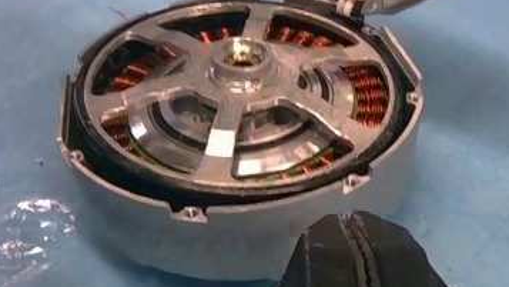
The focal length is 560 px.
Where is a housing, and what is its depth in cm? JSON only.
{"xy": [247, 219], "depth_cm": 12.6}
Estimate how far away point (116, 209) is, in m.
0.135
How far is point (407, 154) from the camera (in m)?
0.144
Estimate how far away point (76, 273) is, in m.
0.152
